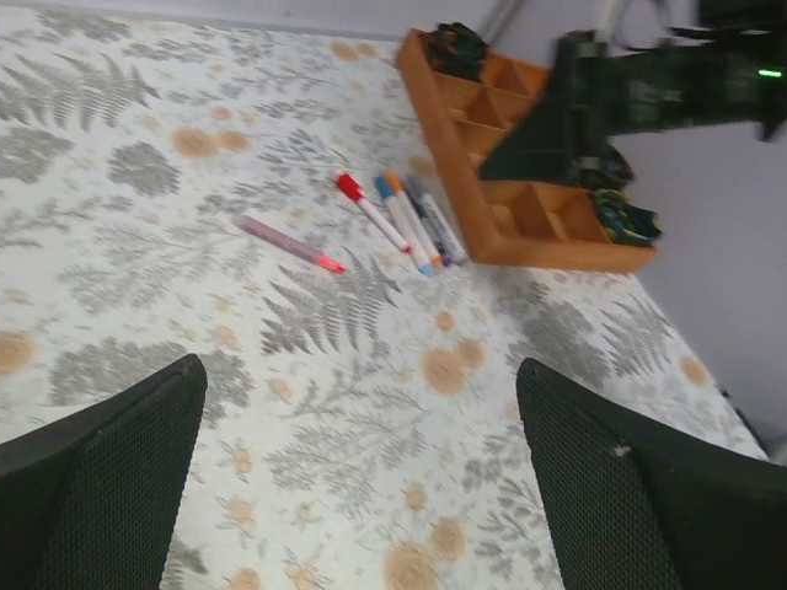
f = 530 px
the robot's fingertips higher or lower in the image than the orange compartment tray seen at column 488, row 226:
Lower.
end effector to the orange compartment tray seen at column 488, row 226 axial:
33.0 cm.
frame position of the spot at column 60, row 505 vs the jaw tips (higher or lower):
Lower.
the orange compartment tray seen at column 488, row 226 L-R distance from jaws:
Right by 12.3 cm.
